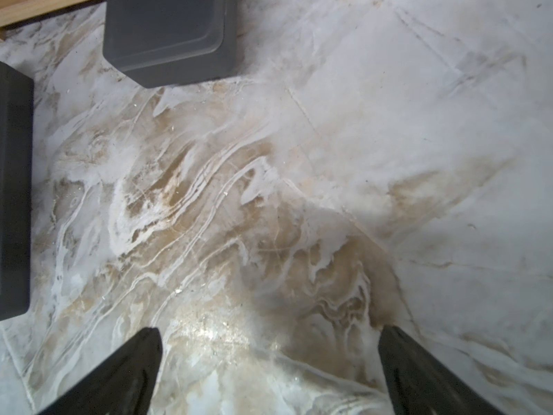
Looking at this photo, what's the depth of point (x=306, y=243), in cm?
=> 13.1 cm
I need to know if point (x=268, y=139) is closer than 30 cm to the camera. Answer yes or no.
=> yes
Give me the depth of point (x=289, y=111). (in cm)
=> 14.3 cm
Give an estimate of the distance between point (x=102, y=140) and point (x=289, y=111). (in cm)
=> 14.8 cm
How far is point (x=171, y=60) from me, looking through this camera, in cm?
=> 12.3 cm
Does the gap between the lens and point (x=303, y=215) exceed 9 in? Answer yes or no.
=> no
